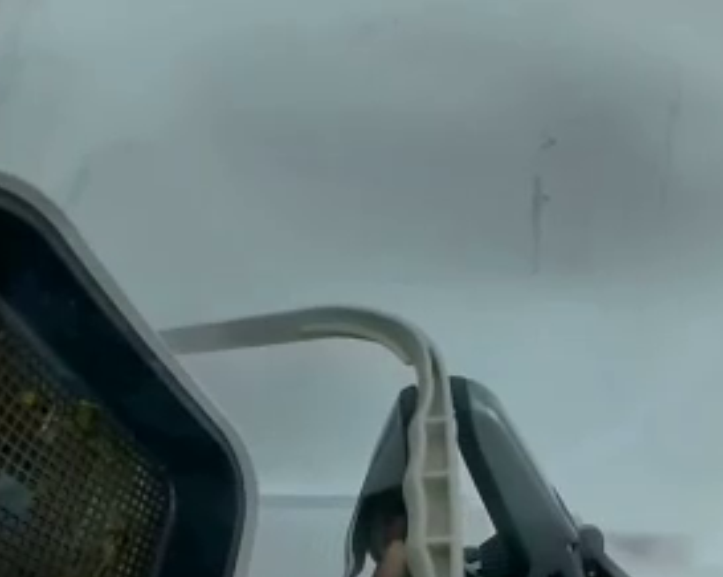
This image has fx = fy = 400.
Let me know whether the spot at 541,266 is farther from the camera than 60 cm.
no

Find the distance between the spot at 613,78 and the camera. No need to be exact.
Looks like 29 cm.

Measure the straight-line distance from the spot at 613,78 to the spot at 541,266. No need to be exact.
Roughly 17 cm.

Estimate how far from the lens the spot at 705,75 is. No need to be exact.
That's 26 cm.

